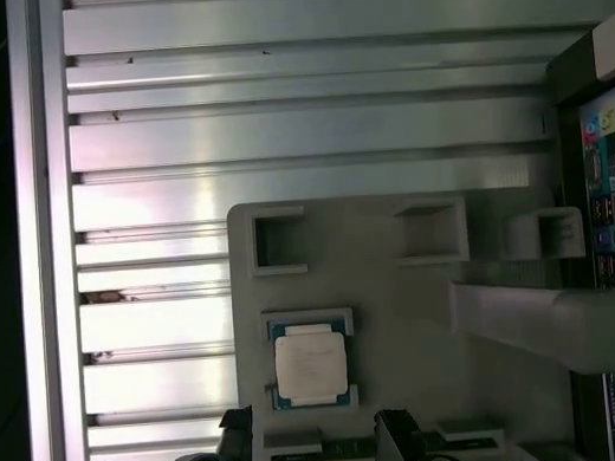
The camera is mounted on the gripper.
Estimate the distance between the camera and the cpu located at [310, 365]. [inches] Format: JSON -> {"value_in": 11.1}
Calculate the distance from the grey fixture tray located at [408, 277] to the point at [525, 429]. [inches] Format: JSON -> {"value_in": 4.9}
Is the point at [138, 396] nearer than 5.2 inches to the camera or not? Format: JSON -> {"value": false}
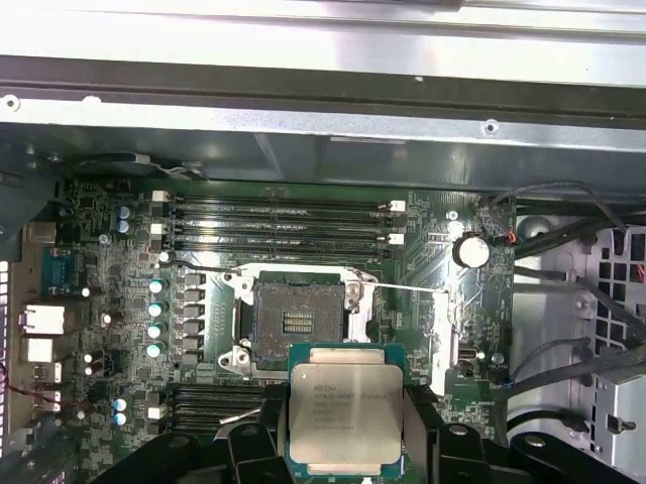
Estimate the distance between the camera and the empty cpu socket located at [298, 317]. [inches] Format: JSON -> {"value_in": 10.3}
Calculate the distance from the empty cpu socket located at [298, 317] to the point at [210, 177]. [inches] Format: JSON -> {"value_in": 4.2}
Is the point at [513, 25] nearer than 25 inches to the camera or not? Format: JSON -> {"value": true}
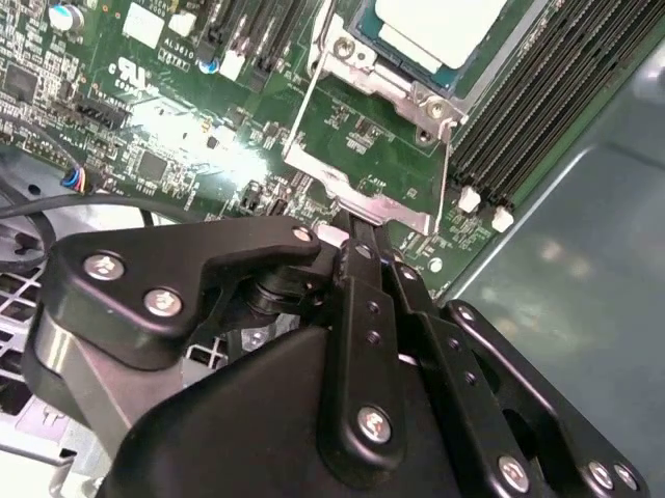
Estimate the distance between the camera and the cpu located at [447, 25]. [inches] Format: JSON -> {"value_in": 6.2}
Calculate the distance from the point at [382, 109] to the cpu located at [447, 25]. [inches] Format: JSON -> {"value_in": 1.6}
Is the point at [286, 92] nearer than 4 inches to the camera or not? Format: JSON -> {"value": false}
